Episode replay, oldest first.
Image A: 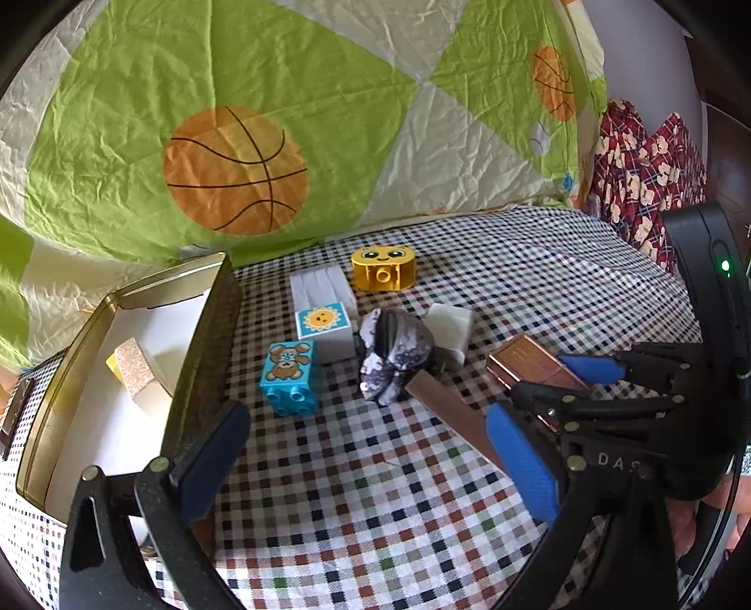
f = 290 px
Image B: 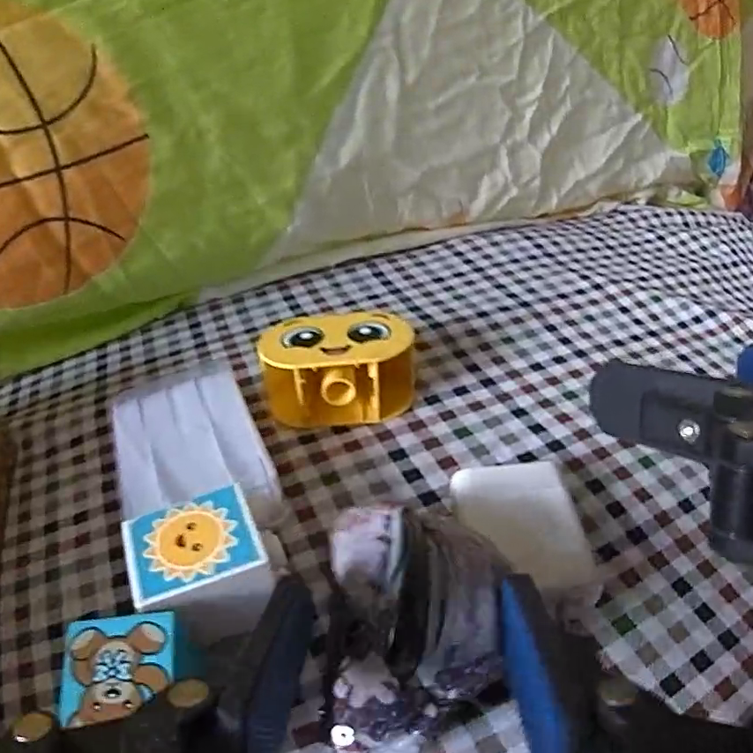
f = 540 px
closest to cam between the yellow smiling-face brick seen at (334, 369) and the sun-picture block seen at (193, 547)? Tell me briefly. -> That's the sun-picture block.
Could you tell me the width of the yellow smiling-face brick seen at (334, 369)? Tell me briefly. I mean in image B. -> 59 millimetres
